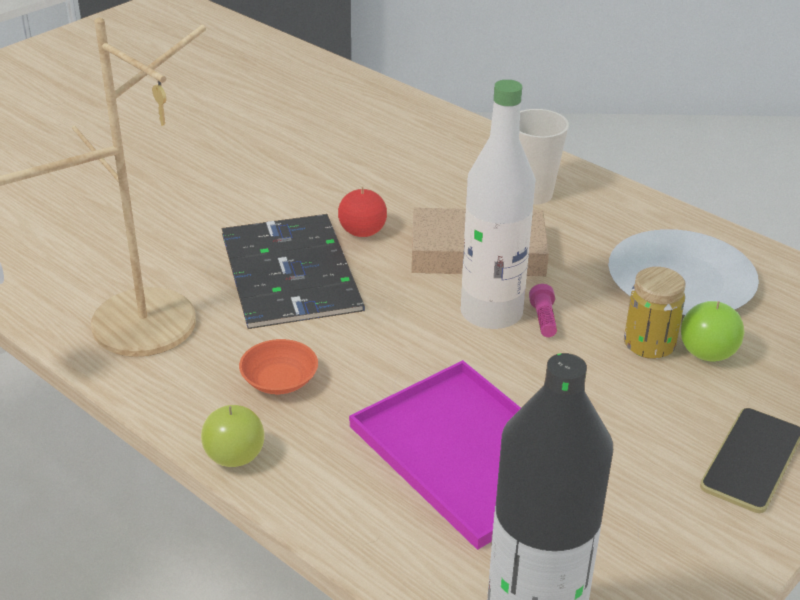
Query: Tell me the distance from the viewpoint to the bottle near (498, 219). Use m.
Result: 1.33 meters
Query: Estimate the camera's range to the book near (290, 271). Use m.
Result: 1.50 meters
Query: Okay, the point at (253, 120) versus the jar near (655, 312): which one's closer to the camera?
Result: The jar near (655, 312)
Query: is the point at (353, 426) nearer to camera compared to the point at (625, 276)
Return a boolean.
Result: True
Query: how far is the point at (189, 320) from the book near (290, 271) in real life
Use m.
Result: 0.15 meters
